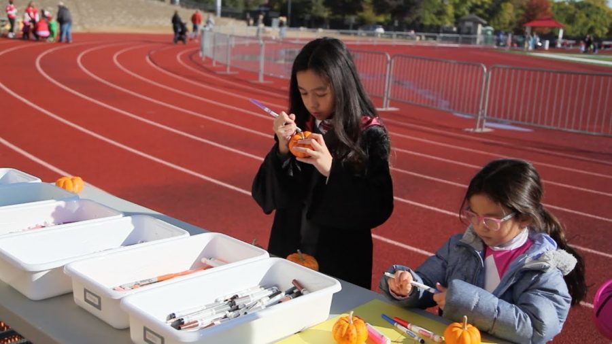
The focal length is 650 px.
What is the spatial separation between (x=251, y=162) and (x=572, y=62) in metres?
35.1

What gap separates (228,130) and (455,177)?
4.00 metres

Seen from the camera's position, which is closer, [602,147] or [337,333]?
[337,333]

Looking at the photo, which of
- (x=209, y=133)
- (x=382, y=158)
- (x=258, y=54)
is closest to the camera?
(x=382, y=158)

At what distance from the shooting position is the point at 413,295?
2115 mm

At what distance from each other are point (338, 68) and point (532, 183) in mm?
812

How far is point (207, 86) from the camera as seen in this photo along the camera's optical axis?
15.9 m

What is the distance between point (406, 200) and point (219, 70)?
1403 centimetres

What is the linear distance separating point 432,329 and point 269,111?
999 millimetres

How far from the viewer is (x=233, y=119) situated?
11406 millimetres

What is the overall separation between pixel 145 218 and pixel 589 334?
3039 mm

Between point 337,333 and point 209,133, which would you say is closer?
point 337,333

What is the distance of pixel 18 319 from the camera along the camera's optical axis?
6.22 feet

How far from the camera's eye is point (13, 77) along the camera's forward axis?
1529cm

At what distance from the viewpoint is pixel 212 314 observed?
5.93 feet

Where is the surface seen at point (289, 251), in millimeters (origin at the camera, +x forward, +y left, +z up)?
(2658, 68, -322)

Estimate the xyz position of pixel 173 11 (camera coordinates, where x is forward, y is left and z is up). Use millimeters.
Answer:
(50406, 10251, 12400)

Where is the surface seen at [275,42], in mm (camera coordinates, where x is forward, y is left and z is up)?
(19234, 910, 3811)

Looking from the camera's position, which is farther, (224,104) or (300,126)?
(224,104)

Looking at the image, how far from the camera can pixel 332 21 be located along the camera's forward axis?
249 ft

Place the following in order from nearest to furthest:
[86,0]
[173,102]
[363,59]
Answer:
1. [173,102]
2. [363,59]
3. [86,0]

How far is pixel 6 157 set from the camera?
823 centimetres

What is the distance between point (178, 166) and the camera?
8148mm
